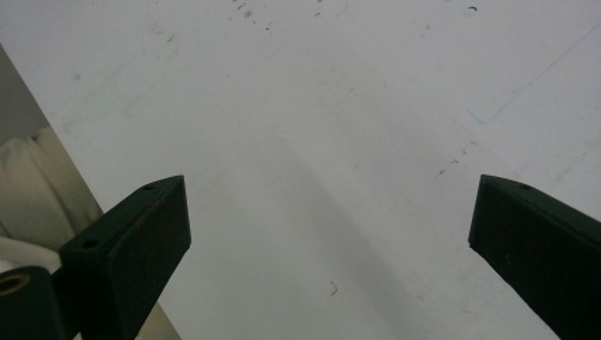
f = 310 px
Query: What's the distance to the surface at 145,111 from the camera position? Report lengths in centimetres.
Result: 24.5 centimetres.
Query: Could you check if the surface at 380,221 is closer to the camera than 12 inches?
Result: Yes.
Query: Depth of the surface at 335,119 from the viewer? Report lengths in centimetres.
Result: 22.4 centimetres.
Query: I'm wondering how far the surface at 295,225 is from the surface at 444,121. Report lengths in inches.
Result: 5.0 inches.
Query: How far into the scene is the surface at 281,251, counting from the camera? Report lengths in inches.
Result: 8.2 inches.
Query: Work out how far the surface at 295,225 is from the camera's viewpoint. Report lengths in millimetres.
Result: 210 millimetres.
